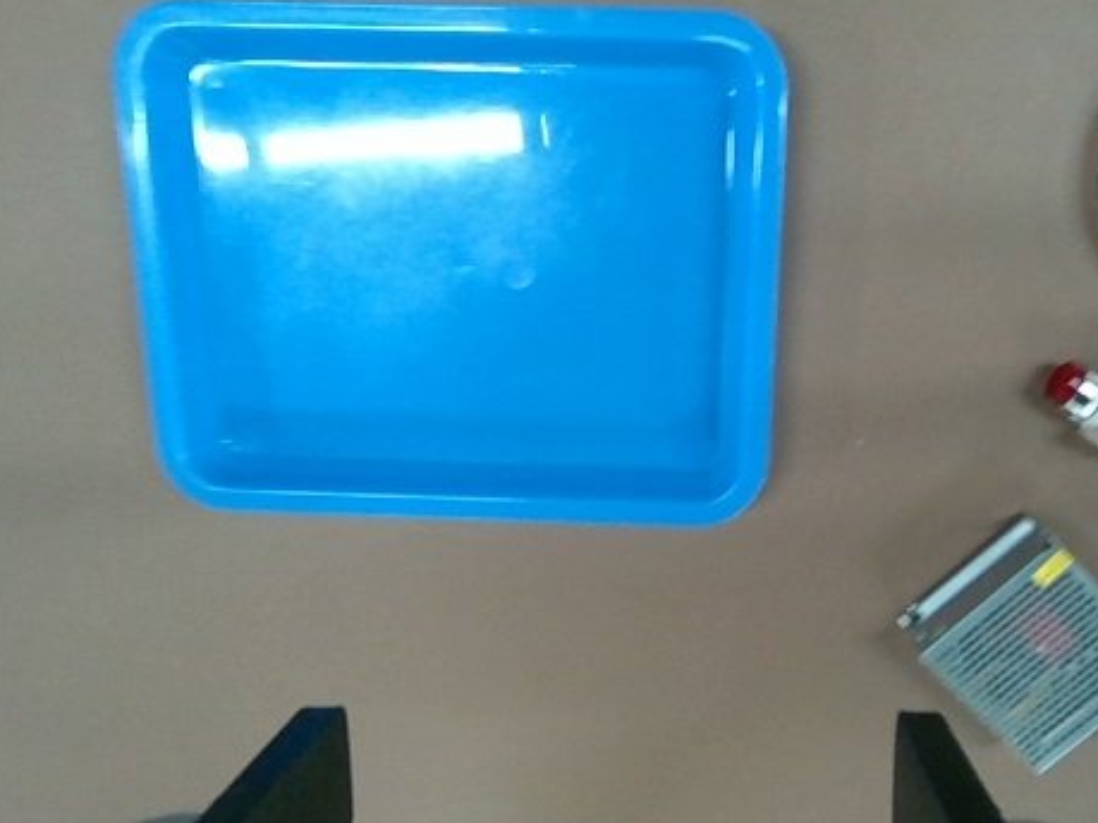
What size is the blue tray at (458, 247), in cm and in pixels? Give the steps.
True size ≈ 33.4 cm
Edges: (137, 254), (776, 268)
Apparent size = √((776 − 137)² + (268 − 254)²) = 639 px
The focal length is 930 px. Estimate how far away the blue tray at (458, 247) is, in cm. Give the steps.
Depth = focal length × true size ÷ apparent size = 930 × 33.4 ÷ 639 = 48.6 cm
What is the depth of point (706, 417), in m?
0.526
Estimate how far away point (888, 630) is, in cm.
56.1
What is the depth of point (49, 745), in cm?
58.2
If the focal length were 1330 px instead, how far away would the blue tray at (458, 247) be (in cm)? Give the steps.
Depth = focal length × true size ÷ apparent size = 1330 × 33.4 ÷ 639 = 69.5 cm
